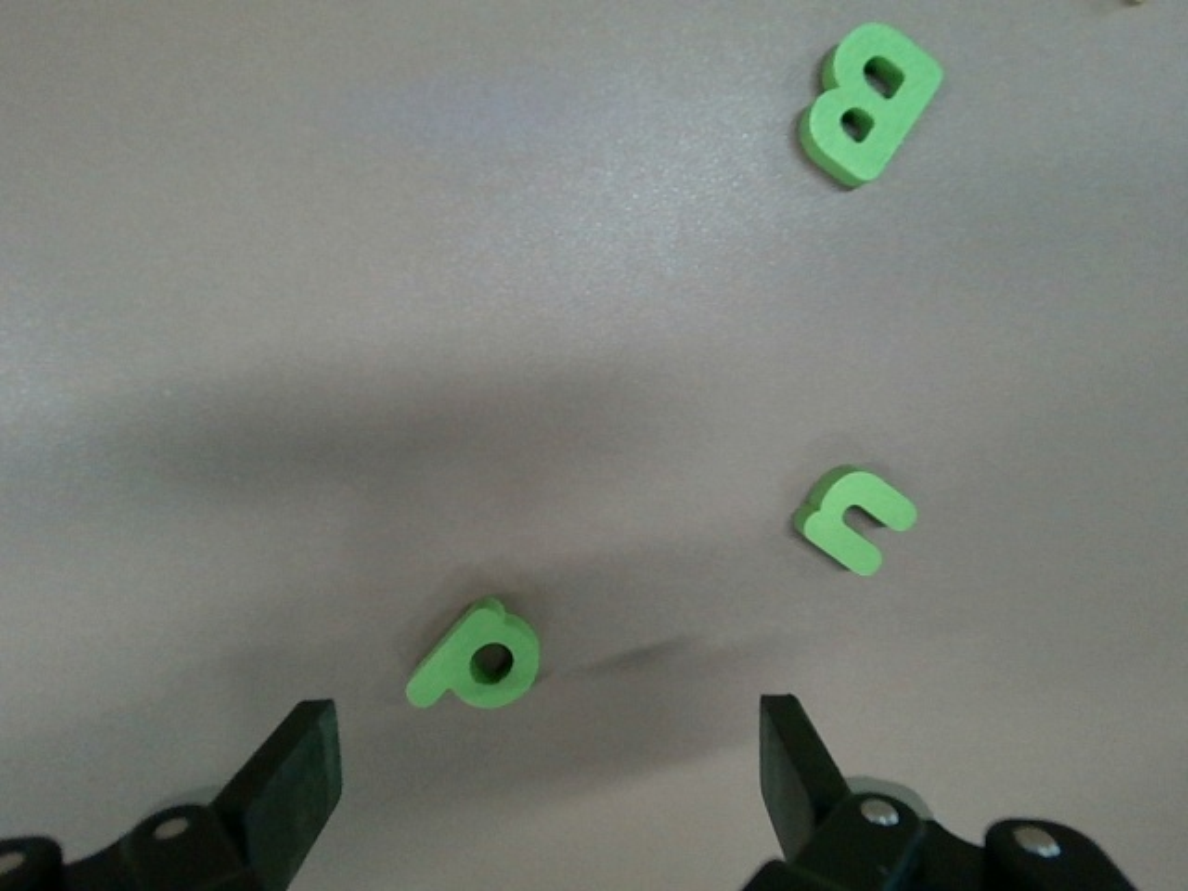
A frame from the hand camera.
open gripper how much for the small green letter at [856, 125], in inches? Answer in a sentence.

The small green letter at [856, 125] is approximately 0.9 in in width.

